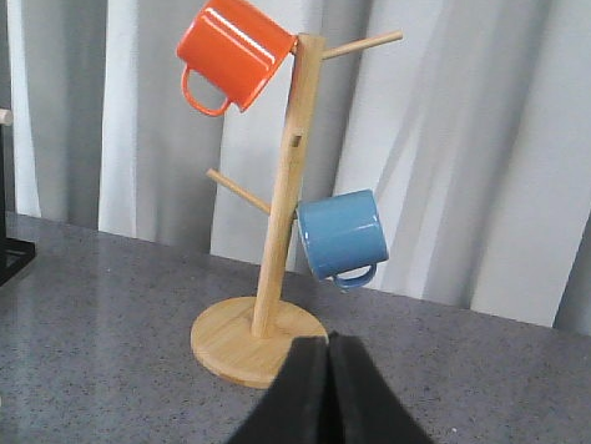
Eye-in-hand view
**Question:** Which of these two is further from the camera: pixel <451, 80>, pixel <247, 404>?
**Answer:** Pixel <451, 80>.

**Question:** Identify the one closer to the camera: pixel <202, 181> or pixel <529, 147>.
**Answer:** Pixel <529, 147>.

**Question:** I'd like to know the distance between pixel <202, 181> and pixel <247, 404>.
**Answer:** Approx. 11.8 inches.

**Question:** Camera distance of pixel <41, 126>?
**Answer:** Approx. 27.8 inches.

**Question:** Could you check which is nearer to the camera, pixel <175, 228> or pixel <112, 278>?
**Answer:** Pixel <112, 278>.

